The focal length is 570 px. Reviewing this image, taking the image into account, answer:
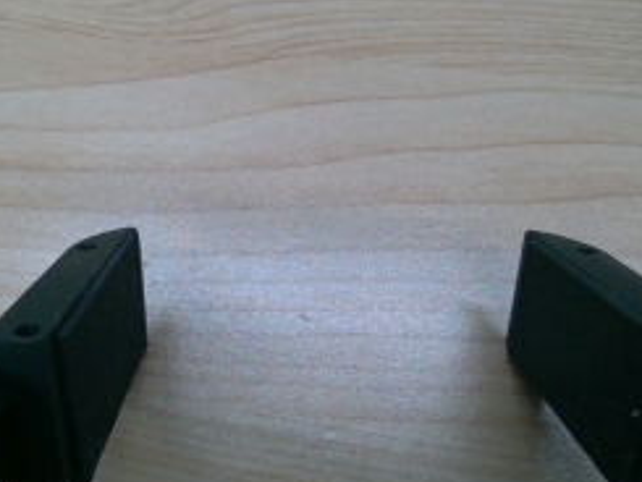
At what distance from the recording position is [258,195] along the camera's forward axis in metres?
0.118

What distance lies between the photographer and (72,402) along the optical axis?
0.208 ft

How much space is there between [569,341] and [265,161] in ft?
0.233

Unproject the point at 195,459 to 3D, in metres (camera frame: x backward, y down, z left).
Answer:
(-0.092, 0.036, 0.021)

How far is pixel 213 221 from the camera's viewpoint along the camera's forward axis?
4.49 inches

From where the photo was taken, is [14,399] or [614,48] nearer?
[14,399]

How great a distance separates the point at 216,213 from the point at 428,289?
0.044m

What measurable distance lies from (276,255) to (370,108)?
43mm

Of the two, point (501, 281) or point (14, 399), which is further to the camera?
point (501, 281)

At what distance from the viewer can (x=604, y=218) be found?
0.120 m

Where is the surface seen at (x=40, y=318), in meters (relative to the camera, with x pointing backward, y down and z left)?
(-0.063, 0.009, 0.032)

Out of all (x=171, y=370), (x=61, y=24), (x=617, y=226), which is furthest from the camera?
(x=61, y=24)

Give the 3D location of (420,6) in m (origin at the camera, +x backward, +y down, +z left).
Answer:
(-0.149, -0.060, -0.025)

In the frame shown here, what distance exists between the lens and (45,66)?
5.21 inches

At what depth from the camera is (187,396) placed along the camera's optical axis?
0.317 ft

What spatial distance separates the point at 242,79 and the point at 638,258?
0.303 feet

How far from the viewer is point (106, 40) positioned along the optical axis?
0.451 feet

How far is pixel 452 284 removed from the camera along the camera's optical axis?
110 mm

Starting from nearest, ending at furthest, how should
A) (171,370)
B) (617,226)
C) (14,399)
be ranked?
1. (14,399)
2. (171,370)
3. (617,226)

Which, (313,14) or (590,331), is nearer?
(590,331)

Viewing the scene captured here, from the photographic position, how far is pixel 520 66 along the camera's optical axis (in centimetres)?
14.0

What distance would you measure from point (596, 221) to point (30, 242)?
11.4 centimetres

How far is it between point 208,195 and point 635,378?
0.270 ft
